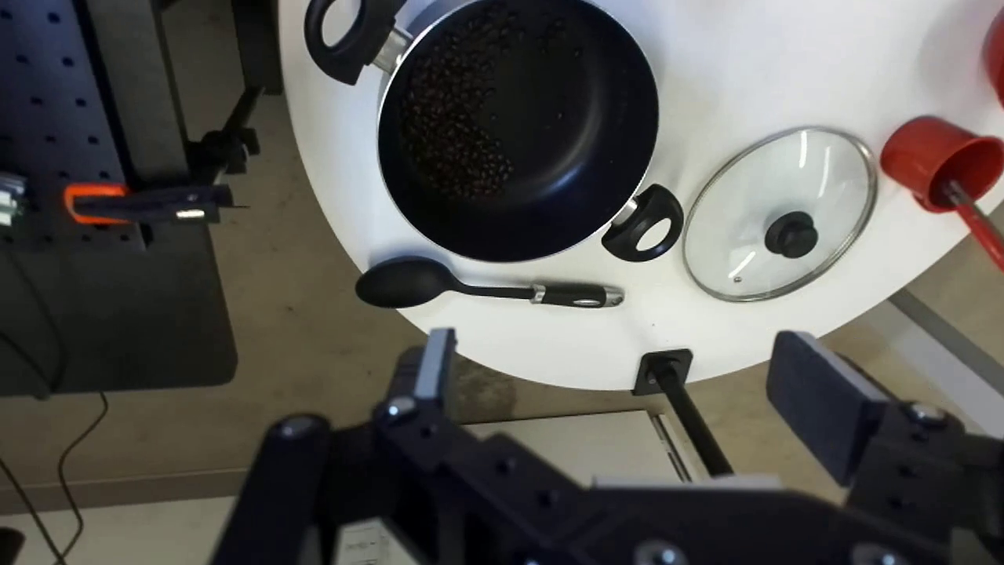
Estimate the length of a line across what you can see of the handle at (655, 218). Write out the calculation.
Physical size ≈ 8.6 cm
Edges: (623, 259), (674, 196)
Apparent size = √((674 − 623)² + (259 − 196)²) = 81 px
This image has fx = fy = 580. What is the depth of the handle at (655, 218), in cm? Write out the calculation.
Depth = focal length × physical size ÷ apparent size = 580 × 8.6 ÷ 81 = 61.6 cm
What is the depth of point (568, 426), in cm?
213.2
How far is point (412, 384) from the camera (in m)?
0.13
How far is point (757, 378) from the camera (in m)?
2.22
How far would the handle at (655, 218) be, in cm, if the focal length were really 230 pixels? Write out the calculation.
Depth = focal length × physical size ÷ apparent size = 230 × 8.6 ÷ 81 = 24.4 cm
